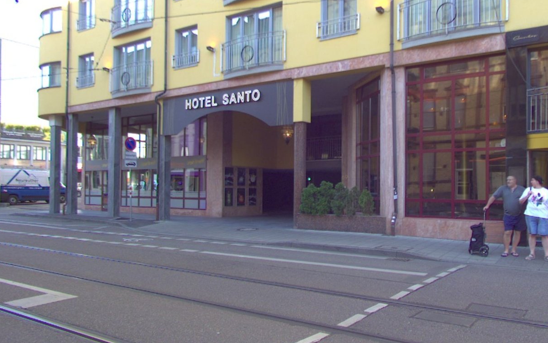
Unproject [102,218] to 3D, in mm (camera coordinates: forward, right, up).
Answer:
(21703, -7806, -2113)

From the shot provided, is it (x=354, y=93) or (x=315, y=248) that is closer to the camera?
(x=315, y=248)

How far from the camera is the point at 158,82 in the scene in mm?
19453

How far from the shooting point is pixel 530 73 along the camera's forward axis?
36.0 feet

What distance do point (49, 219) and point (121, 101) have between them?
23.7 feet

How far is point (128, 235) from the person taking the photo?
15.5 meters

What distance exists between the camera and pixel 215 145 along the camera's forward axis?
848 inches

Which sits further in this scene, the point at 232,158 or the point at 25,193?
the point at 25,193

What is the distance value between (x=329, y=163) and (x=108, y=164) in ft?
42.2

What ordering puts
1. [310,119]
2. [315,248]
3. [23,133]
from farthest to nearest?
[23,133] → [310,119] → [315,248]

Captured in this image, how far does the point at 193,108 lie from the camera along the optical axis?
18.2 meters

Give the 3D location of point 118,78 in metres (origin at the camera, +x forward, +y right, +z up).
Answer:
(20.82, -6.77, 3.96)

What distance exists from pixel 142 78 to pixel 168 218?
233 inches

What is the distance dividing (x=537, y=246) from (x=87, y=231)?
48.8 ft

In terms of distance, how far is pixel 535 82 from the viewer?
10981mm

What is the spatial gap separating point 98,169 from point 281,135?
41.0 ft

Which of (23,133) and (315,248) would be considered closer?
(315,248)

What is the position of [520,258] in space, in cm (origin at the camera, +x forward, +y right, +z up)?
(941, 538, -183)

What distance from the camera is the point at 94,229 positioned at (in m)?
18.2

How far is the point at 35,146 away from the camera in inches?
2250

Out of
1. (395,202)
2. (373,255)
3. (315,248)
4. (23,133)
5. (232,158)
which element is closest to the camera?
(373,255)

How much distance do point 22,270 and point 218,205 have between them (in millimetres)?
12838

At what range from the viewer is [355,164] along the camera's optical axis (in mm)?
16036
